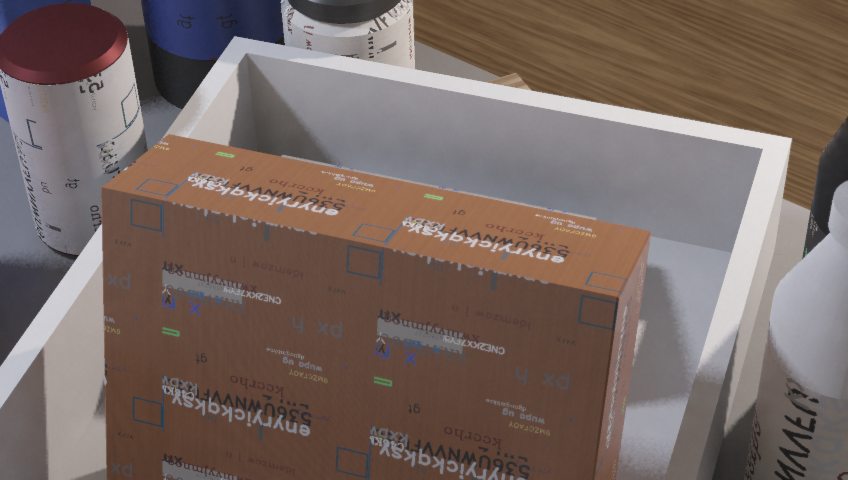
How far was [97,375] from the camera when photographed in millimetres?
804

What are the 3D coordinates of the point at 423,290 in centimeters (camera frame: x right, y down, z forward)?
(0.0, 1.9, 64.4)

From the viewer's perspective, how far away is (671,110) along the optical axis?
2.25 m

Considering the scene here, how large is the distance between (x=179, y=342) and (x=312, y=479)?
79 mm

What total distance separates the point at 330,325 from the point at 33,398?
16.2 cm

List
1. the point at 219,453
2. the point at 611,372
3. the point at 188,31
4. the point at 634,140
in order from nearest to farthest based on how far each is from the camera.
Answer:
the point at 611,372 → the point at 219,453 → the point at 634,140 → the point at 188,31

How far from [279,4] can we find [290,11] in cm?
5.4

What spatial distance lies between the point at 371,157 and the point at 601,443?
1.021ft

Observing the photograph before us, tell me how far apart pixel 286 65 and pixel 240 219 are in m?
0.26

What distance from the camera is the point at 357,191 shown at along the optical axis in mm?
684

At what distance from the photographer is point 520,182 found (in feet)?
2.95

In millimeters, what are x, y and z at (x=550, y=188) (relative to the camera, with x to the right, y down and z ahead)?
(67, -27, 894)

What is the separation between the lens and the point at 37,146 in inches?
33.26

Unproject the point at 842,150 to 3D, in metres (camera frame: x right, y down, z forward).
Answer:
(0.174, -0.037, 0.705)

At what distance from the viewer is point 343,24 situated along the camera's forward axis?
89.2cm

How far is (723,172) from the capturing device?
2.787 feet

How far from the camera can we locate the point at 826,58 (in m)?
2.33

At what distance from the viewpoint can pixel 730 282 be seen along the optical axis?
0.76m

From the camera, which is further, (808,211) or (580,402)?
(808,211)

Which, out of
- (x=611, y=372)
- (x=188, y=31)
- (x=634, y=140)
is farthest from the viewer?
(x=188, y=31)

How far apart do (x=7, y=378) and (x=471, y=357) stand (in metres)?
0.21

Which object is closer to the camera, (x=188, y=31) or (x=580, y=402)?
(x=580, y=402)

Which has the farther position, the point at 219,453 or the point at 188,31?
the point at 188,31
